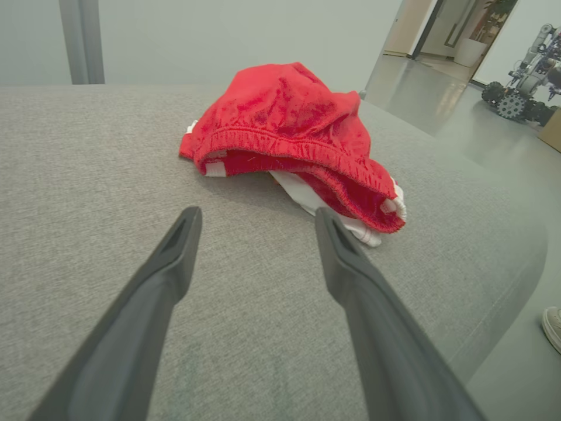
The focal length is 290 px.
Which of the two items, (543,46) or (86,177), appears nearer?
(86,177)

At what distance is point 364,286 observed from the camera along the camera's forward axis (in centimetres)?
8.1

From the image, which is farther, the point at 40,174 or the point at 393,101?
the point at 393,101

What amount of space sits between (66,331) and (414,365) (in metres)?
0.148

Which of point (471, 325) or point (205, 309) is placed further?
point (471, 325)

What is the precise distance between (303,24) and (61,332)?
0.918 metres

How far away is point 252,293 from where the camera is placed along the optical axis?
17.6cm

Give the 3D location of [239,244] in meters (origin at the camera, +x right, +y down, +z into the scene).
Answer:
(-0.029, 0.023, 0.198)

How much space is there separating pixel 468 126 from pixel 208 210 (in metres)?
2.406

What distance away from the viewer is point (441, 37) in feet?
13.446

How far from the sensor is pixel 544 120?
2.454 m

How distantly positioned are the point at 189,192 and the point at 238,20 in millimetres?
662

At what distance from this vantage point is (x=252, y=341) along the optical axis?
15.8 centimetres

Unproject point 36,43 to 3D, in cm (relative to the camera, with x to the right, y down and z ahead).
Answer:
(-46.1, -31.8, 46.9)

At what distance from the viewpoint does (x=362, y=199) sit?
0.759 feet

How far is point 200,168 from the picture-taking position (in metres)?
0.227

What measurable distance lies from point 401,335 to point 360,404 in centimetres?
12.2

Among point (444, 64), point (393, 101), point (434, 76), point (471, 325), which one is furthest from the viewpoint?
point (444, 64)

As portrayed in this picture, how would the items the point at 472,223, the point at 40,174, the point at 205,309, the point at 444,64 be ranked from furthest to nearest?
the point at 444,64 > the point at 472,223 > the point at 40,174 > the point at 205,309

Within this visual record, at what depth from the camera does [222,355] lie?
0.147 metres

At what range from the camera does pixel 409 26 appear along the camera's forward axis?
376.4 centimetres

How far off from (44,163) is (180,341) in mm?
170

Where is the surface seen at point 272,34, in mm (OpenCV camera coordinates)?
(-23, -485, 769)
